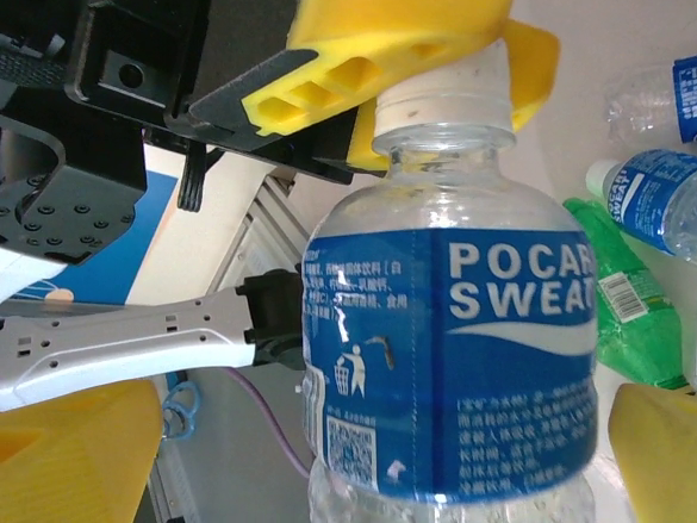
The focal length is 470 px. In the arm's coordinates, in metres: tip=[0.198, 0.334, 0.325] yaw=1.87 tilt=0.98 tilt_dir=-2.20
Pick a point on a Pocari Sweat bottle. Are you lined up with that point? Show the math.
Pocari Sweat bottle: at (448, 391)
Spot straight below the gripper: (385, 404)
Gap right in the image ≈ 0.021 m
Gap up in the image ≈ 0.003 m
Image right, in the arm's axes = (cos(yaw), sin(yaw)) = (cos(1.87), sin(1.87)) = (-0.295, 0.956)
Image up, in the arm's axes = (-sin(yaw), cos(yaw)) = (-0.956, -0.295)
Move = gap right · image right + gap up · image up = 0.021 · (-0.295, 0.956) + 0.003 · (-0.956, -0.295) = (-0.009, 0.019) m
Target = tip + move = (0.198, 0.334) + (-0.009, 0.019) = (0.189, 0.353) m
Length of the move = √((-0.009)² + 0.019²) = 0.021 m
Lined up (within 0.02 m)? 0.021 ≥ 0.02, so no
